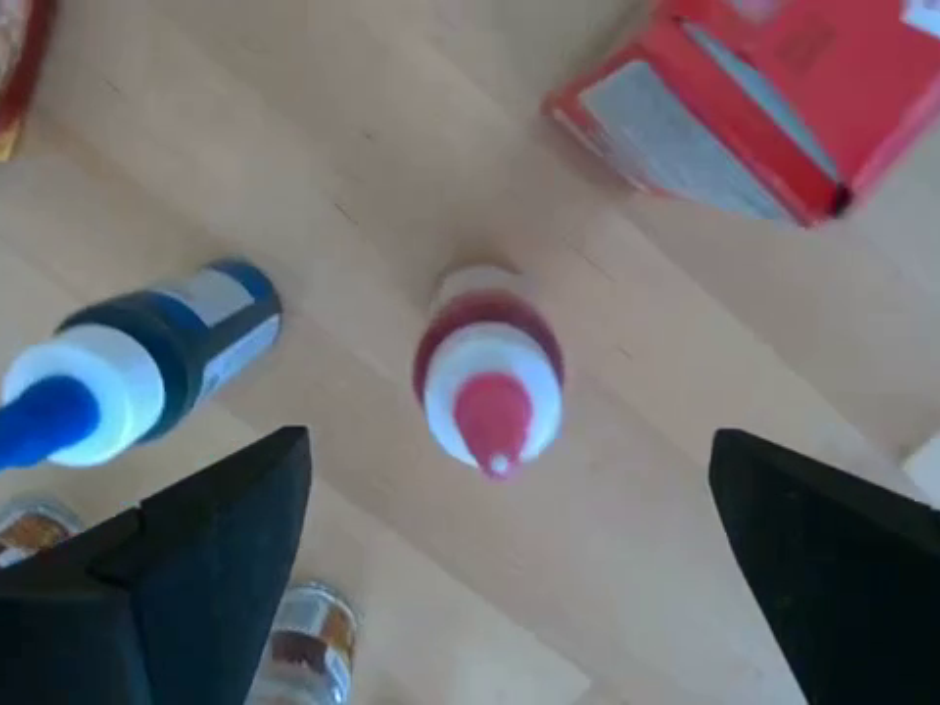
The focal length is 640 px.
[request] Does the end effector need a leftward or rightward shift to align with the blue-capped bottle at pixel (x=128, y=382)?
[reply] left
[request] Sideways and up-down adjustment to point the claw at the small red-capped bottle at pixel (x=490, y=392) (millimetres)? No need to be exact. Digits only. Use signs: + is right and up.
[reply] [-4, 6]
[request] whats the distance to the red box at pixel (x=794, y=98) from the gripper fingers
Answer in millimetres. No need to be exact. Digits only.
[reply] 67
[request] In the wrist cam view, is the blue-capped bottle at pixel (x=128, y=382) up or down from where the gripper points, and by how much (millimetres)? No need to be exact. Digits only. Positive means up.
[reply] 4
[request] Determine the axial distance between the fingertips and the small red-capped bottle at pixel (x=490, y=392). Answer in millimetres. No need to be exact. Digits only.
[reply] 14
[request] How far does the hand need to go straight ahead to be even with the blue-capped bottle at pixel (x=128, y=382) (millimetres)? No need to be exact. Digits only.
[reply] 22
